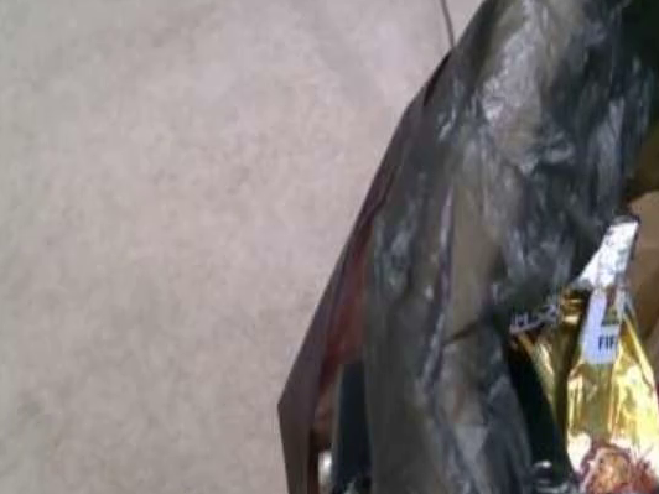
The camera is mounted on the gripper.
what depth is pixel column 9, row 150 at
Pixel column 9, row 150 has a depth from the camera of 72.1 centimetres.
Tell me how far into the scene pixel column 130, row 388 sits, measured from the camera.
Seen from the camera, pixel column 130, row 388 lies at a depth of 52.5 centimetres.
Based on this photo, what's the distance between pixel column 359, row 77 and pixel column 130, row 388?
The actual distance between pixel column 359, row 77 and pixel column 130, row 388 is close to 43.1 centimetres.
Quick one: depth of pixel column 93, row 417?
Pixel column 93, row 417 sits 50.8 centimetres from the camera.
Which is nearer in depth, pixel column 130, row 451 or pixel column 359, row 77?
Comparing pixel column 130, row 451 and pixel column 359, row 77, the smaller distance from the camera belongs to pixel column 130, row 451.
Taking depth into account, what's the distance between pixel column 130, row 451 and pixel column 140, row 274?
The direct distance between pixel column 130, row 451 and pixel column 140, row 274 works out to 15.1 centimetres.
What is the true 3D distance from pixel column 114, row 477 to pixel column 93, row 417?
distance from pixel column 114, row 477 to pixel column 93, row 417 is roughly 5.0 centimetres
